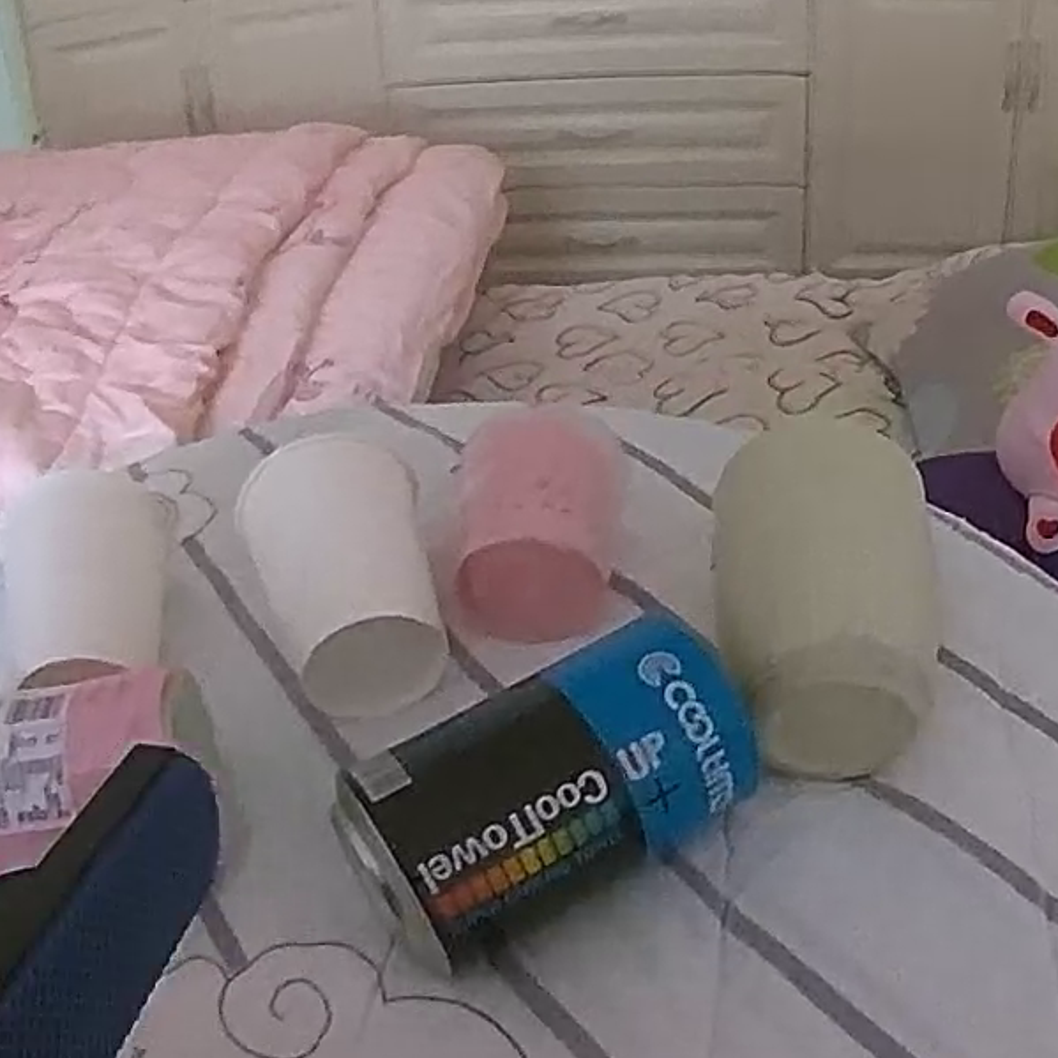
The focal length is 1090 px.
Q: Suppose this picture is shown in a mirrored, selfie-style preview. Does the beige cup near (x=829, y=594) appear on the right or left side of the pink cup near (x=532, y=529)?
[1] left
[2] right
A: 1
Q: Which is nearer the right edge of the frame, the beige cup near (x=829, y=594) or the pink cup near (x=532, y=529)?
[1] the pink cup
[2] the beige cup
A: 2
